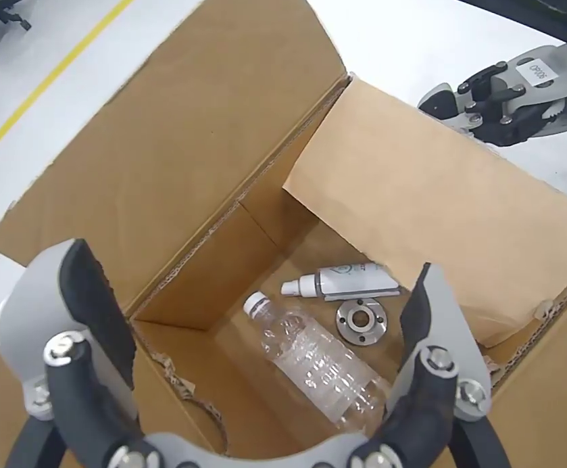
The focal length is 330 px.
**Would you say the box seen at [190, 174] or the bottle seen at [322, 363] is farther from the camera?**
Of the box seen at [190, 174] and the bottle seen at [322, 363], the one with the larger depth is the bottle.

**How much further from the camera does the spot at pixel [94, 63] appear to be than the spot at pixel [208, 16]?**
The distance from the camera to the spot at pixel [94, 63] exceeds that to the spot at pixel [208, 16] by 1529mm.

**Depth reading at the spot at pixel [301, 260]?**
The spot at pixel [301, 260] is at a depth of 407mm.

**Distance, the bottle seen at [322, 363] to the box seen at [190, 174]?**
Measured in 3D, the distance from the bottle seen at [322, 363] to the box seen at [190, 174] is 235mm.

**Compute the norm of the vector from the spot at pixel [301, 260] to the spot at pixel [274, 383].**
Between the spot at pixel [301, 260] and the spot at pixel [274, 383], the distance is 149mm.

**Tell me how far into the scene the spot at pixel [186, 58] sits, measured from the camera.**
The camera sees the spot at pixel [186, 58] at a depth of 238mm.

**Is the camera closer to the spot at pixel [22, 290] than to the spot at pixel [465, 147]?**
yes

**Please tell me the depth of the spot at pixel [274, 383] as seen from the camera.**
The spot at pixel [274, 383] is at a depth of 355mm.

